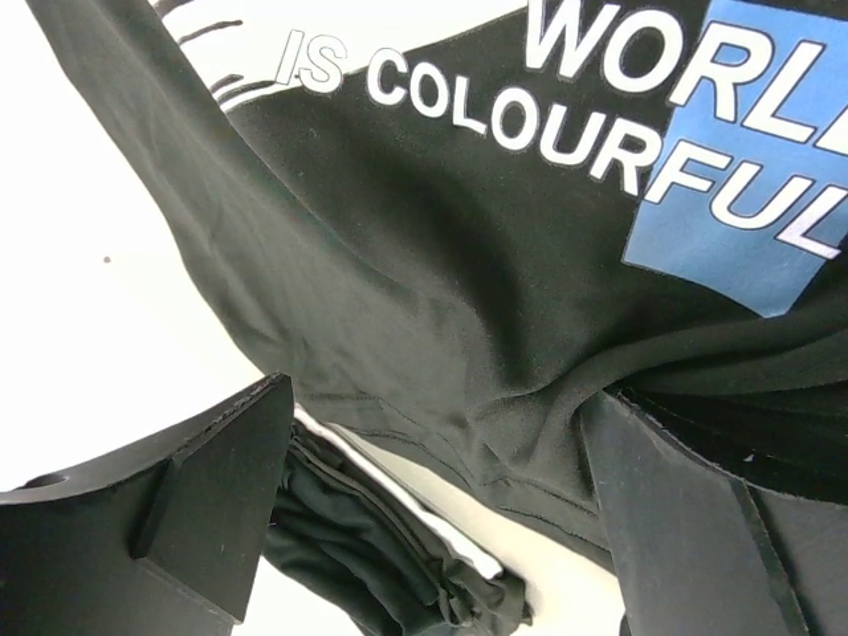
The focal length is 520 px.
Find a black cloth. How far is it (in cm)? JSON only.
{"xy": [339, 537], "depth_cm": 33.6}
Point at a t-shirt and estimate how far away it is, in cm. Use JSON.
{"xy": [469, 215], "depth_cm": 12.7}
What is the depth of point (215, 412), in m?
0.11
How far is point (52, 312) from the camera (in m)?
0.33
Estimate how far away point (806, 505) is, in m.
0.06
